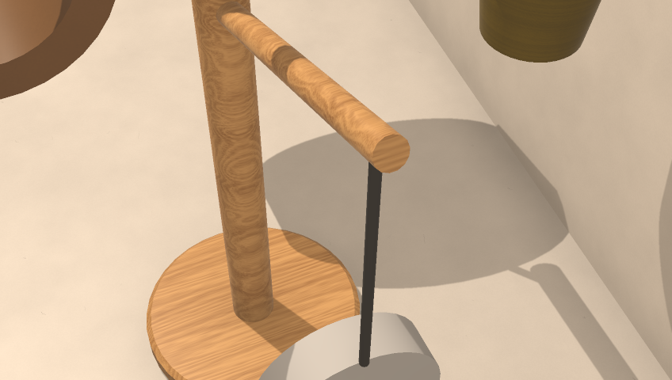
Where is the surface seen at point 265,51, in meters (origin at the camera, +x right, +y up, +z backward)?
(-0.023, 0.046, -0.289)

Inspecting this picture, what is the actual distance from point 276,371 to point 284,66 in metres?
0.114

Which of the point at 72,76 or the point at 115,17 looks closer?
the point at 72,76

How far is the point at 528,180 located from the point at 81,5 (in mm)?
350

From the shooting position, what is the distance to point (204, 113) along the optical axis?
62.8cm

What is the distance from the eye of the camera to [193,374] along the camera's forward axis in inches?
18.44

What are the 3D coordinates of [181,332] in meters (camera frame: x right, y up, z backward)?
(-0.085, -0.079, -0.487)

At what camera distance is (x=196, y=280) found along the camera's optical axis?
1.675 ft

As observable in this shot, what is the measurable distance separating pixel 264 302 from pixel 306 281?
3.7cm

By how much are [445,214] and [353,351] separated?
26.5cm

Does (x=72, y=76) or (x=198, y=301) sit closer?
(x=198, y=301)

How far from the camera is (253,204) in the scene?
1.383 feet

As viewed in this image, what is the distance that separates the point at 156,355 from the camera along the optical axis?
47.9 centimetres

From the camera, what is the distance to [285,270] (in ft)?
1.693

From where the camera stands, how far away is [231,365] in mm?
473

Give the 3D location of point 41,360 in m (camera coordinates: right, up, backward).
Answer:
(-0.164, -0.095, -0.490)

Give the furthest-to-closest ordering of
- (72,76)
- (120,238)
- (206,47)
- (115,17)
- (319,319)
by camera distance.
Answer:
(115,17), (72,76), (120,238), (319,319), (206,47)

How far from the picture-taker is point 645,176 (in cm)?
46.0

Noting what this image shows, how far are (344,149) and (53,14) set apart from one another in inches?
11.83

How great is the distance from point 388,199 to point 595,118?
5.71 inches

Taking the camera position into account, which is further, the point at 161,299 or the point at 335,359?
the point at 161,299

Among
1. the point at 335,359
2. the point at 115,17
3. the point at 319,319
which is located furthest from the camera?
the point at 115,17

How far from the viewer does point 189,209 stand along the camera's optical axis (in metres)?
0.566
